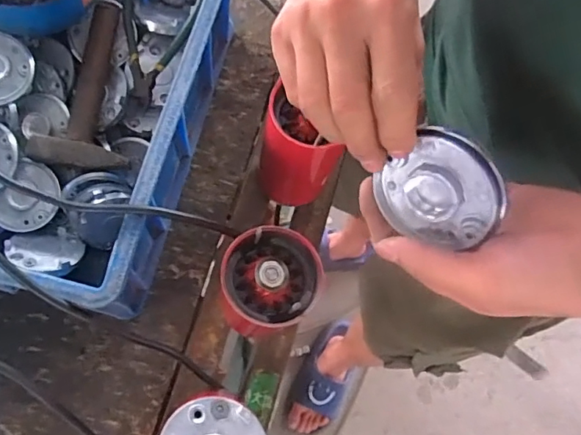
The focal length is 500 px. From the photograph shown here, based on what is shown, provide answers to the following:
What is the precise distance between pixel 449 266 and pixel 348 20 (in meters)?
0.14

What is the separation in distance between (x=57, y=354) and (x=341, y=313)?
92.4 cm

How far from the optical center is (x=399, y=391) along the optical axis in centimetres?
130.5

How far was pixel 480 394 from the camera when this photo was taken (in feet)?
4.42

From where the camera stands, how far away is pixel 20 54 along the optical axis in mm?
469

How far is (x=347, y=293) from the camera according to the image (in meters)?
1.36

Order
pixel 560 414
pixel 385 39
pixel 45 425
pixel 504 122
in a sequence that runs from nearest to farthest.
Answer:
pixel 385 39 < pixel 504 122 < pixel 45 425 < pixel 560 414

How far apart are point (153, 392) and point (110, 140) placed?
0.884 feet

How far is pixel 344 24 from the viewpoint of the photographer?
0.833ft

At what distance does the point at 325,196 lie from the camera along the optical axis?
578 millimetres

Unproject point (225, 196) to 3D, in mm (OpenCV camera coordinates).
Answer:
(-79, -25, 565)

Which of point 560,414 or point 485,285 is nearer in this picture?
point 485,285

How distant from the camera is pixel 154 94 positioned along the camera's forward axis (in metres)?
0.51

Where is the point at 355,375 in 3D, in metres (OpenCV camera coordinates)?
(0.148, 0.398, 1.292)

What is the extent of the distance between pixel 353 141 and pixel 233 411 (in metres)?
0.20

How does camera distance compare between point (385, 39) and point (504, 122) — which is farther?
point (504, 122)

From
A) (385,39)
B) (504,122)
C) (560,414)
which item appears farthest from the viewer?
(560,414)

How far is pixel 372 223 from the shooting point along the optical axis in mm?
335

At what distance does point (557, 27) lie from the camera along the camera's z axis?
28.6 centimetres

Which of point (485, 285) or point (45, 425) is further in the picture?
point (45, 425)

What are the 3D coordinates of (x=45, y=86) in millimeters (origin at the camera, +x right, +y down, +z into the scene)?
(-261, -139, 486)

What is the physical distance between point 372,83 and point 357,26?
2.9cm

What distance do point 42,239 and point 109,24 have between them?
0.24m
